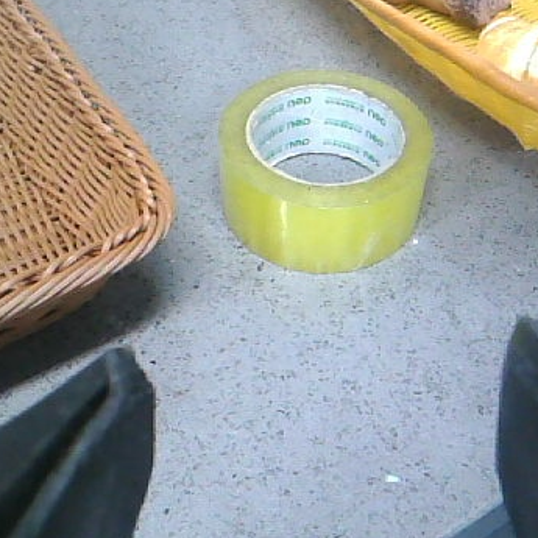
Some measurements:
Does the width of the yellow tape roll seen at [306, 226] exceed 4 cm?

Yes.

